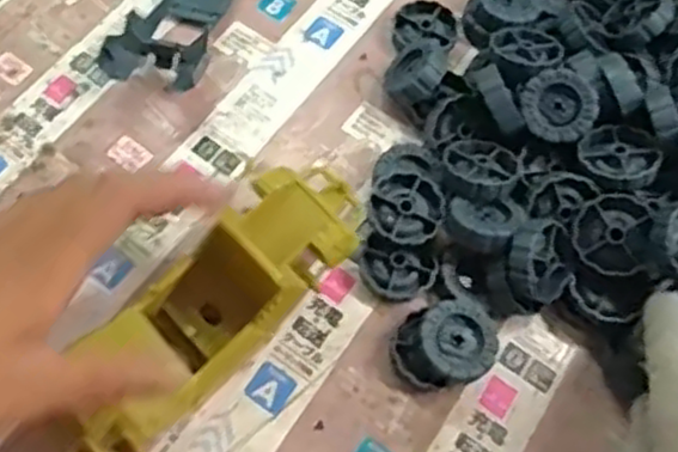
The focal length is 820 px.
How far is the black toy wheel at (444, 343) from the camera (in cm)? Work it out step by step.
Edges: (391, 343), (499, 343)
Real span ≈ 5.2 cm
Span in the image = 499 - 391 = 108 px
Depth = focal length · real span / span in the image = 820 · 5.2 / 108 = 39.5 cm
